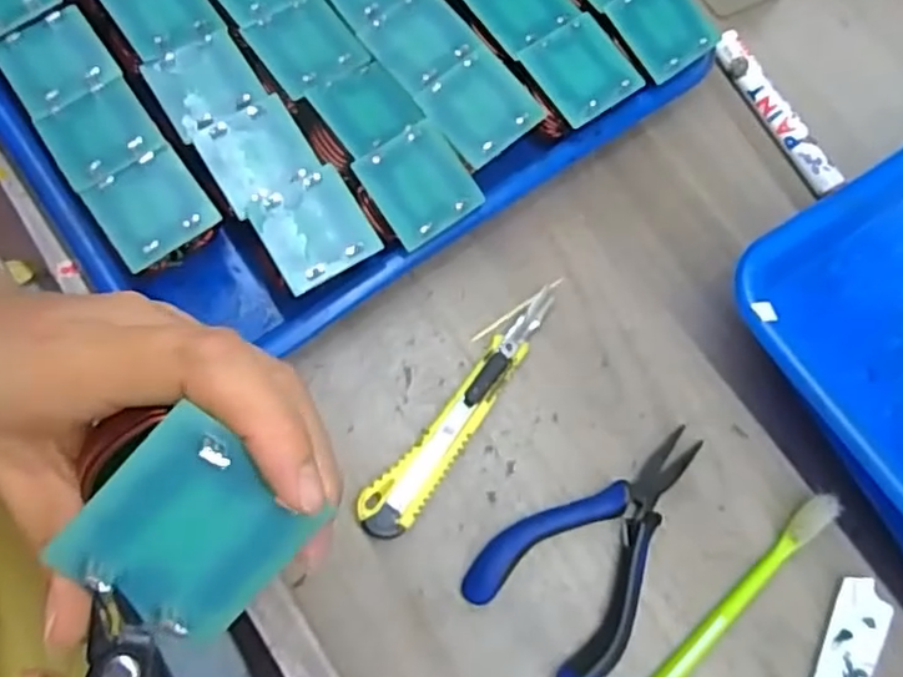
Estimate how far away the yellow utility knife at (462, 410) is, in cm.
36.3
